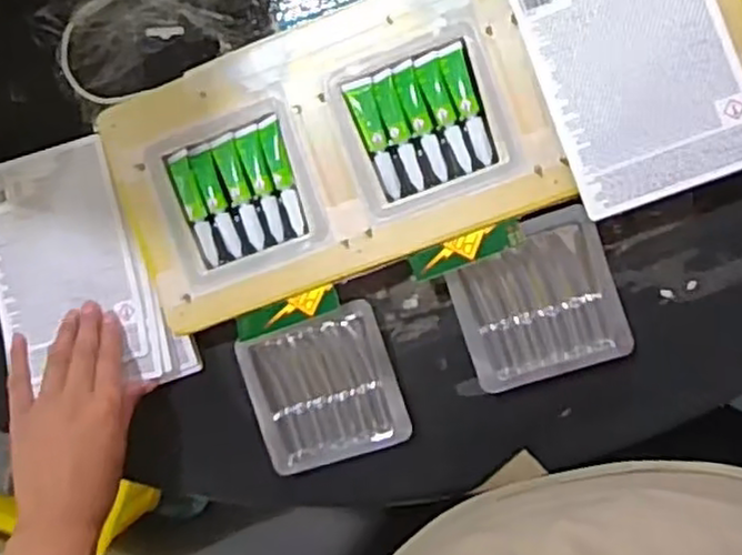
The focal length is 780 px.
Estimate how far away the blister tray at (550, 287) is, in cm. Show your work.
Opposite edges: (460, 327), (612, 277)
True size: about 10.8 cm
Apparent size = sqrt((612 - 460)^2 + (327 - 277)^2) = 160 px
Distance from the camera = focal length * true size / apparent size = 780 * 10.8 / 160 = 52.6 cm
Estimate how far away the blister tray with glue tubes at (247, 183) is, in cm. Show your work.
Opposite edges: (209, 122), (263, 268)
True size: about 10.7 cm
Apparent size = sqrt((263 - 209)^2 + (268 - 122)^2) = 156 px
Distance from the camera = focal length * true size / apparent size = 780 * 10.7 / 156 = 53.5 cm
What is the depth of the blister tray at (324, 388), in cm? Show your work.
Opposite edges: (301, 321), (348, 459)
True size: about 10.4 cm
Apparent size = sqrt((348 - 301)^2 + (459 - 321)^2) = 146 px
Distance from the camera = focal length * true size / apparent size = 780 * 10.4 / 146 = 55.6 cm
